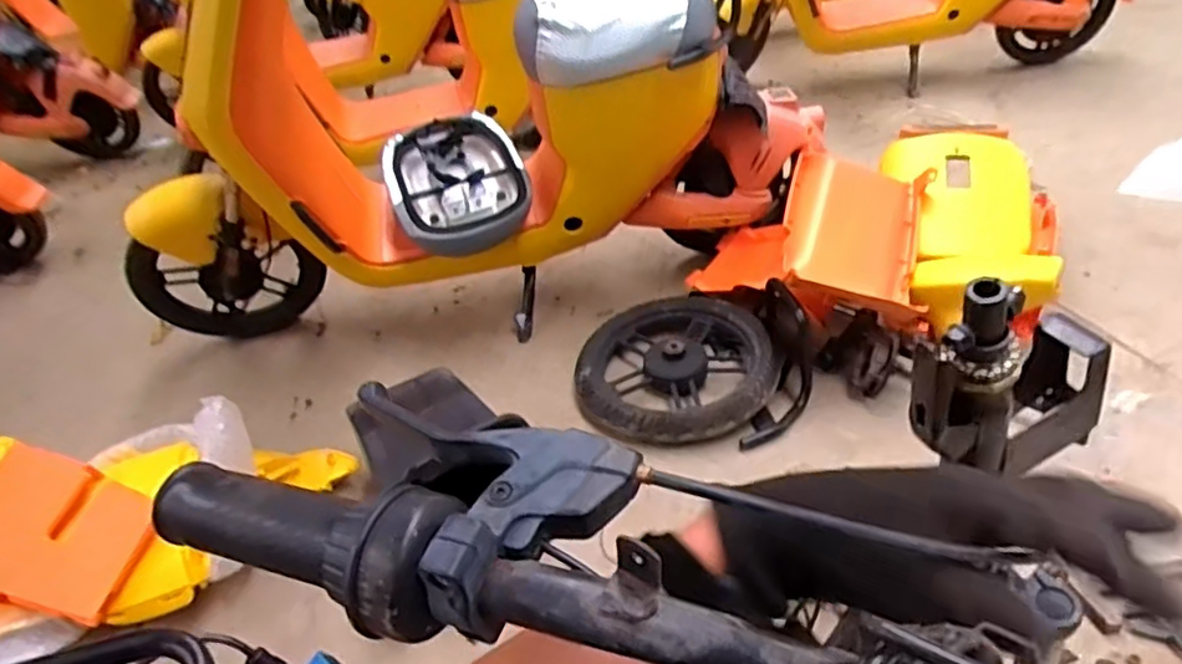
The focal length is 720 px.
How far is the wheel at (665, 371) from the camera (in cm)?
136.9
